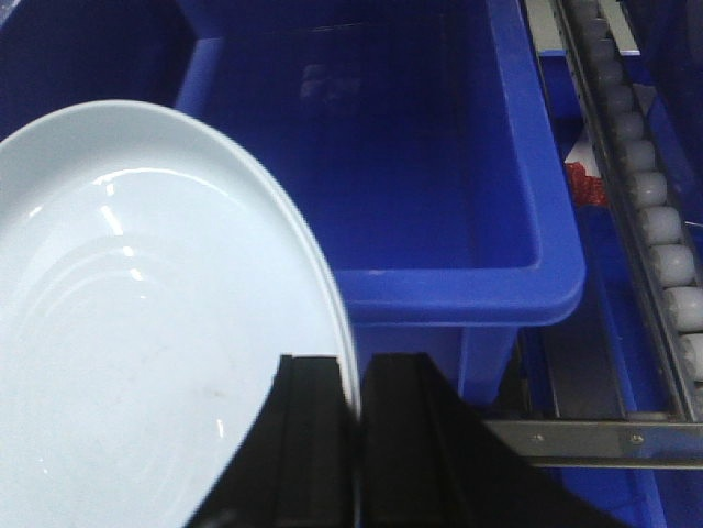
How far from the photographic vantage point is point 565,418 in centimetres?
33.4

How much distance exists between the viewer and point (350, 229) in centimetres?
43.8

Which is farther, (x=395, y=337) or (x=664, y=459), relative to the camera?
(x=664, y=459)

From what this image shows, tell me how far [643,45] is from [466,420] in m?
0.534

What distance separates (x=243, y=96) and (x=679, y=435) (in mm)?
468

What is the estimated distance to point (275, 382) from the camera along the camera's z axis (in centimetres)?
10.1

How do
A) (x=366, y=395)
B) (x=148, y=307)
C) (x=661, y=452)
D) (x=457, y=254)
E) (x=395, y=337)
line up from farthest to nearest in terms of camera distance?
(x=457, y=254)
(x=661, y=452)
(x=395, y=337)
(x=148, y=307)
(x=366, y=395)

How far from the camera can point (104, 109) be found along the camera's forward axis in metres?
0.158

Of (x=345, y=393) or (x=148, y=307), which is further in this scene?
(x=148, y=307)

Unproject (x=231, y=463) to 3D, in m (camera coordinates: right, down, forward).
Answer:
(-0.018, 0.032, 0.081)

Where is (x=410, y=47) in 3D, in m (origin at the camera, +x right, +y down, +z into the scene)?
(0.062, -0.206, 0.567)

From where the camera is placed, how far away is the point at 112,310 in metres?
0.163

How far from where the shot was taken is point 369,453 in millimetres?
84

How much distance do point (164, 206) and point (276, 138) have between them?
371 millimetres

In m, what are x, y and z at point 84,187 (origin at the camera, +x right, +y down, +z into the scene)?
(-0.084, -0.018, 0.173)

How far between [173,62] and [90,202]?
448 mm

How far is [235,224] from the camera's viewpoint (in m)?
0.151

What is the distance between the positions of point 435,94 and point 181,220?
0.410 m

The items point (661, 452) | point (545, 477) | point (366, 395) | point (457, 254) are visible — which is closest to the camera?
point (545, 477)

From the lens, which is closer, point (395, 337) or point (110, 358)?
point (110, 358)

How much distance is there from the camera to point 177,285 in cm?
15.6

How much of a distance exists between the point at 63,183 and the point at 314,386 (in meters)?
0.122

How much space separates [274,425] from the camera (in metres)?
0.086
